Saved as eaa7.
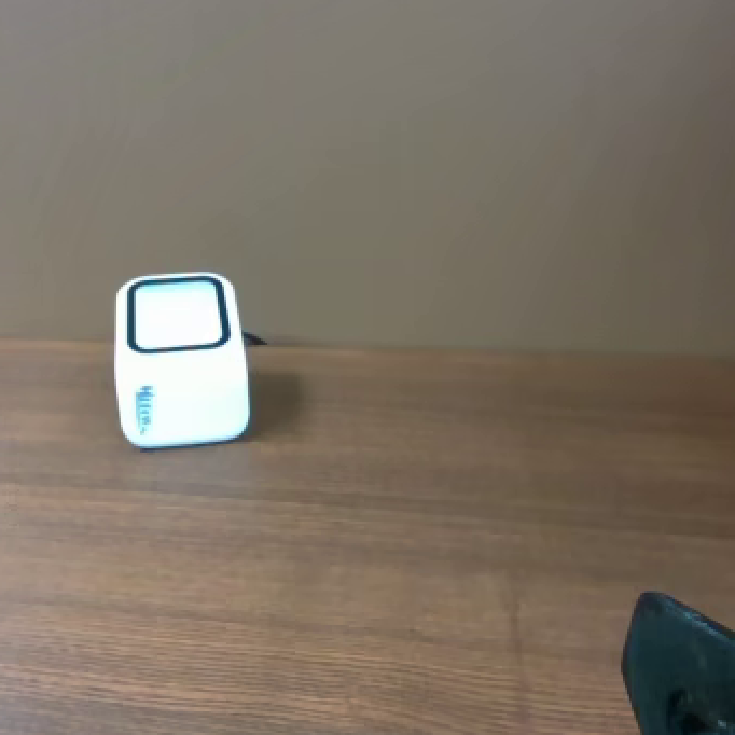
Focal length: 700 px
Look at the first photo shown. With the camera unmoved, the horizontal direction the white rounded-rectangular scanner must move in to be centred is right.
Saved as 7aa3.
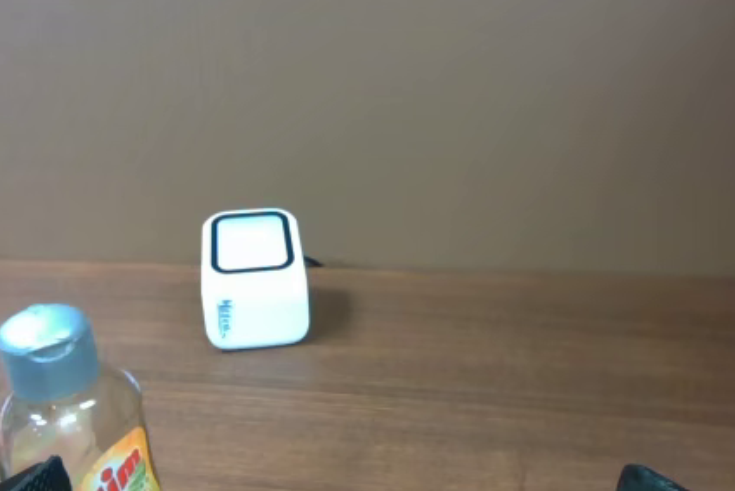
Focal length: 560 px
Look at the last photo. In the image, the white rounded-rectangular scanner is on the left.
